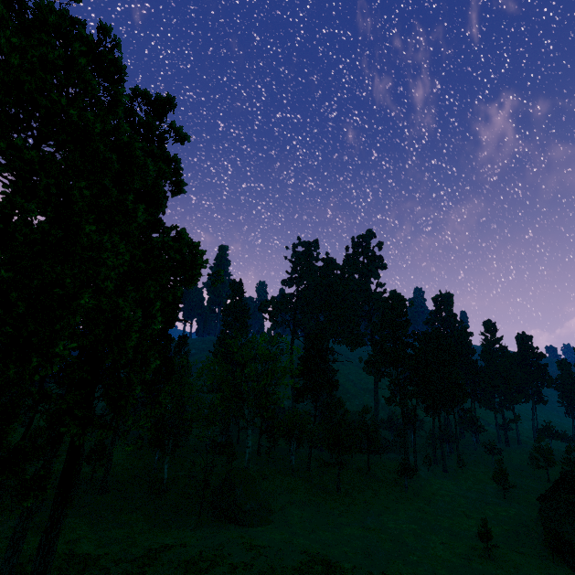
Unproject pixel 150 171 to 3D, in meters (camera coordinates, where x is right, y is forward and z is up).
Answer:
(-5.92, 12.60, 5.02)

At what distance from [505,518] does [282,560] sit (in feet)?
114

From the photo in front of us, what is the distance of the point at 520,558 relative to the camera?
32.4 metres

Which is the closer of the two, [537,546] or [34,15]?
[34,15]

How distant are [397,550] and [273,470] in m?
21.8

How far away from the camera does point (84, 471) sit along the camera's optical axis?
147 ft

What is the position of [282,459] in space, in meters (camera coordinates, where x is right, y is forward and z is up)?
(-0.92, 57.03, -33.53)

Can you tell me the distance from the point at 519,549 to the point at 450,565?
11268 mm

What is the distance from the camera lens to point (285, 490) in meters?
43.7

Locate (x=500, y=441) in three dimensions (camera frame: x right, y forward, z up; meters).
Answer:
(56.98, 78.46, -41.29)

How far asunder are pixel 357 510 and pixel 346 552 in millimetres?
11917

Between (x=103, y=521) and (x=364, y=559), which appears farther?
(x=103, y=521)

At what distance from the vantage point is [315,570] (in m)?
26.8

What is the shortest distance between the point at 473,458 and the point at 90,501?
253 ft

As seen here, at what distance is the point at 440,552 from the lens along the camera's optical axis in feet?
107

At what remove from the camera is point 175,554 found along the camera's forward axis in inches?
1075

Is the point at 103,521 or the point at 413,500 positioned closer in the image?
the point at 103,521

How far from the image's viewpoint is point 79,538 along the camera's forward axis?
28.7m

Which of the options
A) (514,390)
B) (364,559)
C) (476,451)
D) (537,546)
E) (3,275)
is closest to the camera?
(3,275)

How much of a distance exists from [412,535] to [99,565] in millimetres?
34122

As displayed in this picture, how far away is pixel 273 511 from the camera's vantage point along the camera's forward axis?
38.9m

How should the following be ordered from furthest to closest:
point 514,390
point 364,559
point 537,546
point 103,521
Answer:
point 514,390
point 537,546
point 103,521
point 364,559

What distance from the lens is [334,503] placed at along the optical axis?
141 ft
